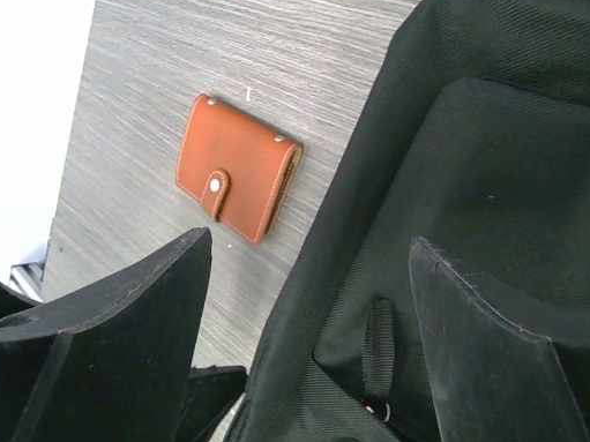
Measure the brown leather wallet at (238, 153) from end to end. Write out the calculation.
True size ≈ 8.1 cm
Edges: (208, 214), (256, 119)
Size in pixels = √((256 − 208)² + (214 − 119)²) = 106 px
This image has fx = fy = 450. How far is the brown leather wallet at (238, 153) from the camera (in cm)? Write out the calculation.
Distance from the camera = focal length × true size / size in pixels = 450 × 8.1 / 106 = 34.4 cm
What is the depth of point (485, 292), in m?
0.094
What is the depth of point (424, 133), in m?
0.162
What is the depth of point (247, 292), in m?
0.348
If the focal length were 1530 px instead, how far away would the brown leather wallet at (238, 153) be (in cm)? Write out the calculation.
Distance from the camera = focal length × true size / size in pixels = 1530 × 8.1 / 106 = 116.9 cm
